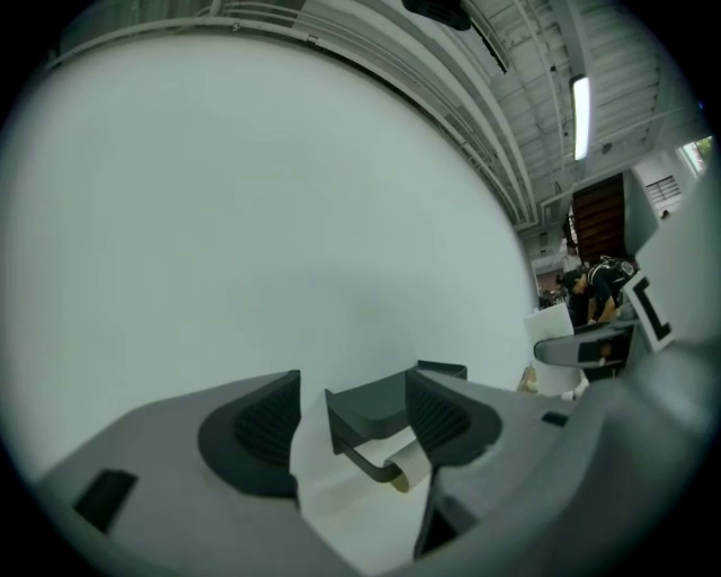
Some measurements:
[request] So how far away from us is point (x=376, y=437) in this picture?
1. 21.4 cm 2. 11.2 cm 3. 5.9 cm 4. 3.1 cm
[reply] 2
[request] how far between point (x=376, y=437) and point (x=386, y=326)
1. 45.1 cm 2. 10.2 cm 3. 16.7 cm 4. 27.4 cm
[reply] 3
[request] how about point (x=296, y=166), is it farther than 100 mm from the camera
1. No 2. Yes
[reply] 2
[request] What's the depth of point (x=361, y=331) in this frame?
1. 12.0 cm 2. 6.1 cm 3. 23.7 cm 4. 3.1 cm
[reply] 3
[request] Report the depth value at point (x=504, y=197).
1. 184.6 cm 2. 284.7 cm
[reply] 1
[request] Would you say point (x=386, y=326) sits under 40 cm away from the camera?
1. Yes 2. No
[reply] 1
